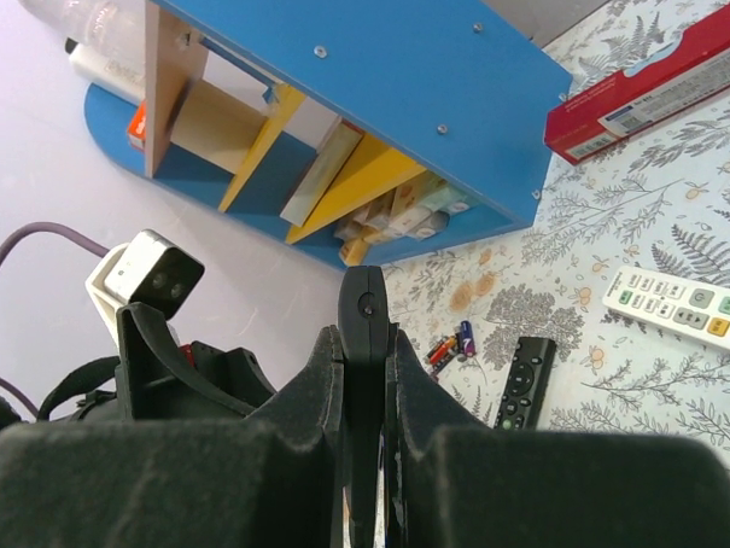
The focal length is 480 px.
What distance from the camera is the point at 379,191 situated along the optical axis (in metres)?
0.550

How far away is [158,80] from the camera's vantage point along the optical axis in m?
0.497

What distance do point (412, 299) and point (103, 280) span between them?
0.455m

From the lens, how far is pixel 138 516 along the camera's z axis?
31mm

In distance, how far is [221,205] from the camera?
83.4 centimetres

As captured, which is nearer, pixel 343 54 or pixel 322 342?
pixel 322 342

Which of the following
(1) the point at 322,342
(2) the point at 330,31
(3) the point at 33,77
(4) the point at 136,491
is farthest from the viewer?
(3) the point at 33,77

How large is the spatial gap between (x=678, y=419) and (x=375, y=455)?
264 millimetres

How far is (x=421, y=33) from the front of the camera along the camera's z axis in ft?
1.514

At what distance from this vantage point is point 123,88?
0.761 m

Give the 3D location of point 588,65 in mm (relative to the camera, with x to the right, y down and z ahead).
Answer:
(253, -236, 531)

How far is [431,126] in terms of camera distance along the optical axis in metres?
0.455

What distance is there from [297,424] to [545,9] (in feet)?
2.283

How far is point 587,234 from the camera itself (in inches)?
16.69

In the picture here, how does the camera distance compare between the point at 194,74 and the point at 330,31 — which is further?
the point at 194,74

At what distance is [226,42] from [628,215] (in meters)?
0.360

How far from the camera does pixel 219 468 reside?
0.035 meters

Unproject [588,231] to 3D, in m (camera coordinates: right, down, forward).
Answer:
(0.202, -0.039, 0.425)

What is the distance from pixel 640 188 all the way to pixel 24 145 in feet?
2.789

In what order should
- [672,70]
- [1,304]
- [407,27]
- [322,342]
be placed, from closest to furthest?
1. [322,342]
2. [672,70]
3. [407,27]
4. [1,304]

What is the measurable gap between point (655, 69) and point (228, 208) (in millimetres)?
679

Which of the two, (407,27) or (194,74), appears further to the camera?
(194,74)

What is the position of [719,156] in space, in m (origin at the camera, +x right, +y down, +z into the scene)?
(0.260, -0.086, 0.340)
